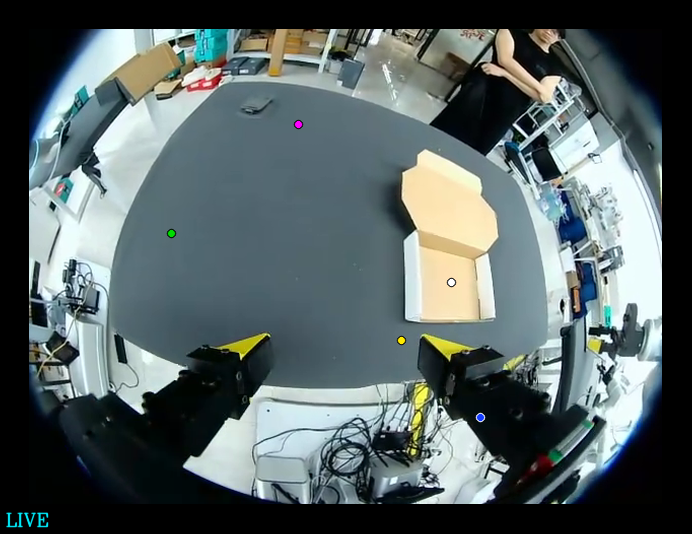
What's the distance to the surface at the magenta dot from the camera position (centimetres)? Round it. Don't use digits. thirty-nine centimetres
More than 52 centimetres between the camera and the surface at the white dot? no
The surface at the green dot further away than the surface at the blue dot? yes
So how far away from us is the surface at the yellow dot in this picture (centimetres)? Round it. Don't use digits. thirty-two centimetres
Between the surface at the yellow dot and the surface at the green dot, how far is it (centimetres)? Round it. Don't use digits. forty-one centimetres
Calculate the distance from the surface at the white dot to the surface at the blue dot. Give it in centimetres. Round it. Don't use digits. thirty-seven centimetres
